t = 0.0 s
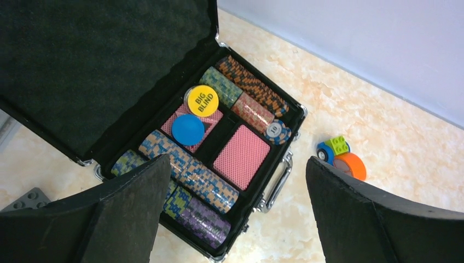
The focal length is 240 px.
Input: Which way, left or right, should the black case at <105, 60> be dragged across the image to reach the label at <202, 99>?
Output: Right.
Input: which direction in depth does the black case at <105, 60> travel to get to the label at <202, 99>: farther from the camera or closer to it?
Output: Farther.
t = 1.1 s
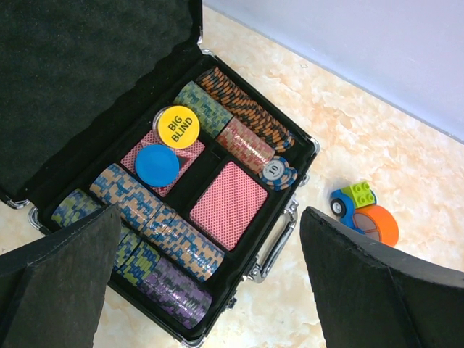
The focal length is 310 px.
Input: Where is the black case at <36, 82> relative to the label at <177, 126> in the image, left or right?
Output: Left.
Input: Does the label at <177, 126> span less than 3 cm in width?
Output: No.
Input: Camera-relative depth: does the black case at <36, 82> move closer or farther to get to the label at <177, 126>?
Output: Farther.
